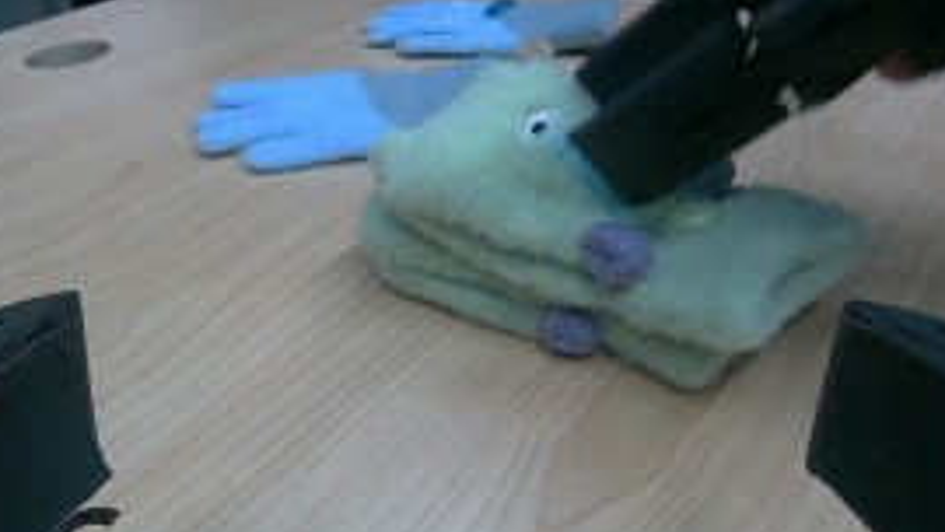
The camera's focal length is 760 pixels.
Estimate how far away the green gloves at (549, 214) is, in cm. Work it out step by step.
Physical size ≈ 10.6 cm
Edges: (391, 133), (775, 329)
Size in the image = √((775 - 391)² + (329 - 133)²) = 431 px
Depth = focal length · physical size / size in the image = 760 · 10.6 / 431 = 18.7 cm
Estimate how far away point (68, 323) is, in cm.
8.5
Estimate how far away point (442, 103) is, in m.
0.302
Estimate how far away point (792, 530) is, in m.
0.151
